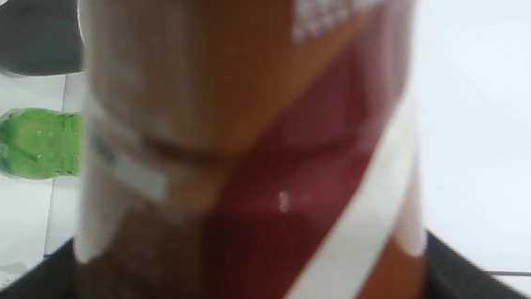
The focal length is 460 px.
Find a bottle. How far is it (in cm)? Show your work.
Location: (38, 140)
Opposite edges: (34, 179), (37, 108)
Size in pixels = √((37 - 34)² + (179 - 108)²) = 71 px
Actual size ≈ 5.9 cm
Depth = focal length × actual size / size in pixels = 460 × 5.9 / 71 = 38.2 cm
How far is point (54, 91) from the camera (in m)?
0.453
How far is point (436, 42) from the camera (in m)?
0.521
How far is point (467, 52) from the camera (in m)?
0.519
